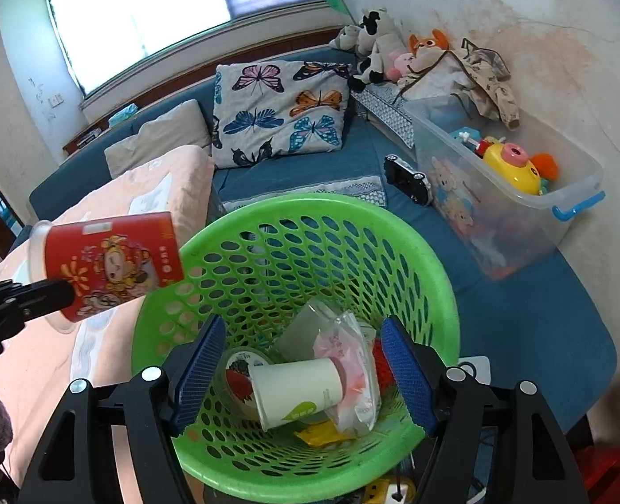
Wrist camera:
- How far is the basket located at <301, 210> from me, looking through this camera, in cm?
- approx. 28.4 cm
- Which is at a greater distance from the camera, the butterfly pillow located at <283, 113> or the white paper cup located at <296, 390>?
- the butterfly pillow
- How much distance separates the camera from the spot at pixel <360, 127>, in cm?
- approx. 107.4 cm
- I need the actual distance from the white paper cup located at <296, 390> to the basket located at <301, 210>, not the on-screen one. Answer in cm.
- approx. 17.8 cm
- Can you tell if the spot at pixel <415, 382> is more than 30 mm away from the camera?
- yes
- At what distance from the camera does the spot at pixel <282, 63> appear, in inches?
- approx. 37.7 in
